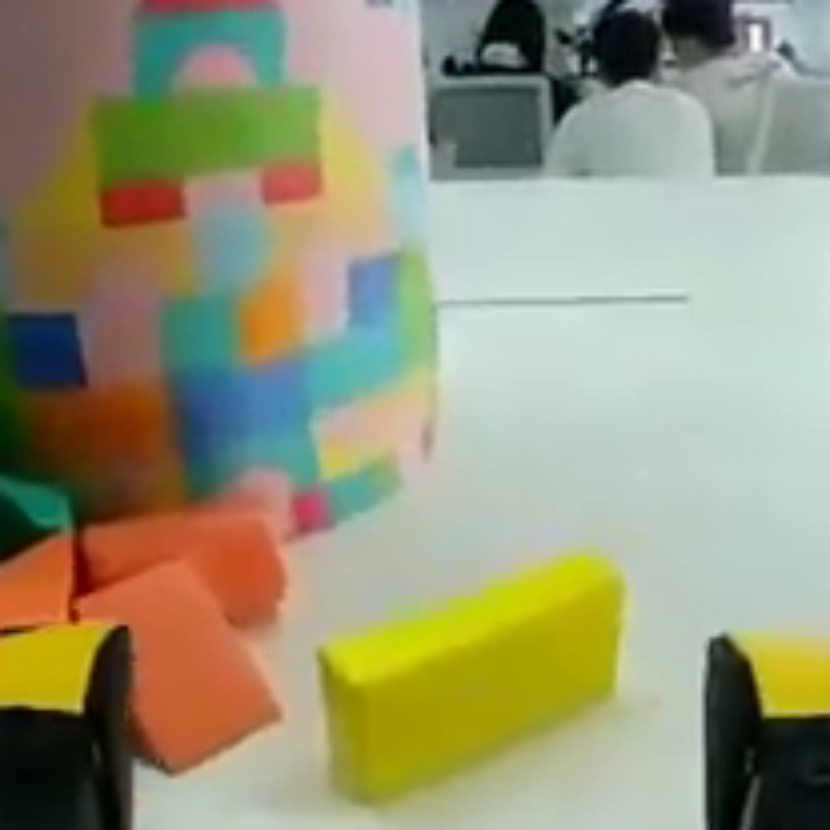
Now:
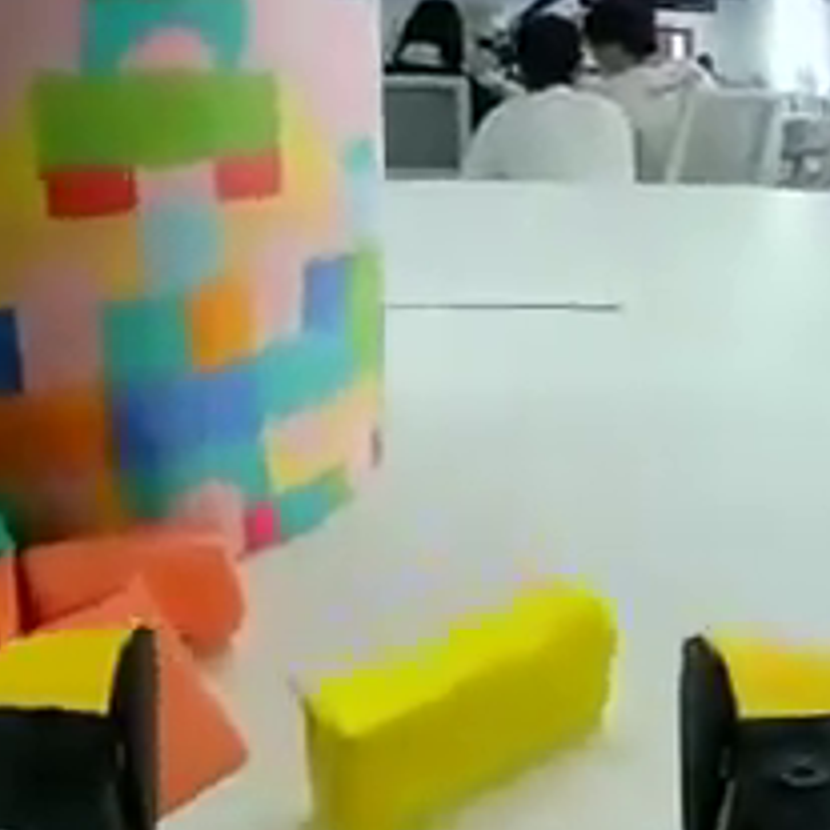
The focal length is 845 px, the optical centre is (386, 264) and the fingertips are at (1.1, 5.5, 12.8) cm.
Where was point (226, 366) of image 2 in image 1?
[274, 360]
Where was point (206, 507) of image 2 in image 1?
[254, 489]
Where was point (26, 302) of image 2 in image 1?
[87, 306]
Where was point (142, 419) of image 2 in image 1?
[197, 410]
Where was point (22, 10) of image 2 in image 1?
[77, 37]
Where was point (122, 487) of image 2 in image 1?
[184, 473]
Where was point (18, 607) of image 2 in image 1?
[73, 578]
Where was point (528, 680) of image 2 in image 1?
[540, 646]
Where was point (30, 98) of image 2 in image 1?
[89, 118]
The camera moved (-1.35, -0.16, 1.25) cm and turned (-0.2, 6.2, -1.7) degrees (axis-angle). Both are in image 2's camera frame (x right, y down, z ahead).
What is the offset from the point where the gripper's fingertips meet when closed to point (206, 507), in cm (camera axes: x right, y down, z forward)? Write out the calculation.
Same point in image 1: (254, 489)
Lens distortion: too large to triangulate
Estimated depth ~ 20.5 cm
Right of the camera ~ -4.6 cm
Down from the camera ~ 6.2 cm
Offset = (right, down, depth) - fingertips = (-4.6, 6.2, 20.5) - (1.1, 5.5, 12.8) = (-5.7, 0.7, 7.7) cm
Would closing now pinch that exact spot? no
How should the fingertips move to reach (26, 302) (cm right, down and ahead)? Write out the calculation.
Same point in image 1: (87, 306)
Lens distortion: too large to triangulate
Estimated depth ~ 17.7 cm
Right of the camera ~ -8.1 cm
Down from the camera ~ 0.9 cm
Offset = (right, down, depth) - fingertips = (-8.1, 0.9, 17.7) - (1.1, 5.5, 12.8) = (-9.2, -4.6, 4.9) cm
Would closing now pinch that exact spot? no
